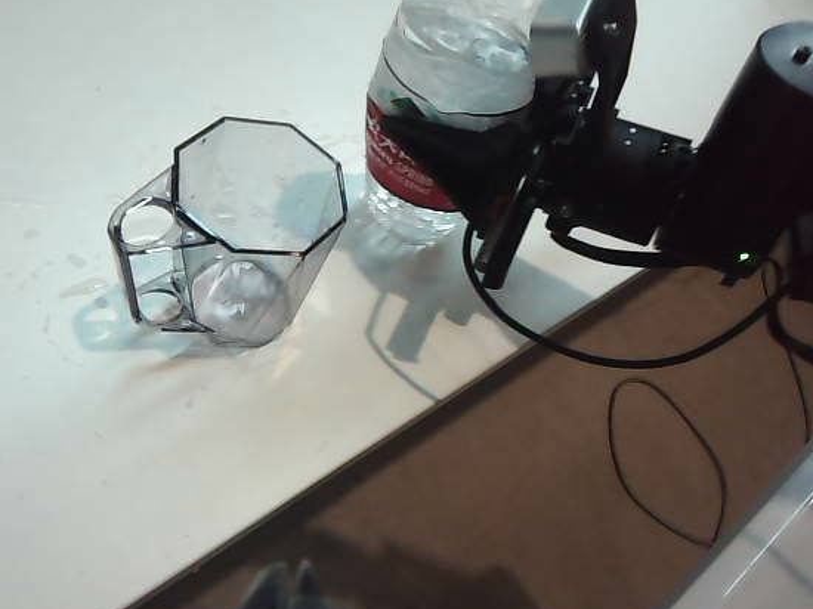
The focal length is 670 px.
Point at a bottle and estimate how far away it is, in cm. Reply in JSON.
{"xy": [453, 67], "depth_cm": 31.9}
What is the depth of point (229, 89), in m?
0.472
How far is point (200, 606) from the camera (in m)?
0.920
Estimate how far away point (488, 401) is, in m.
1.192
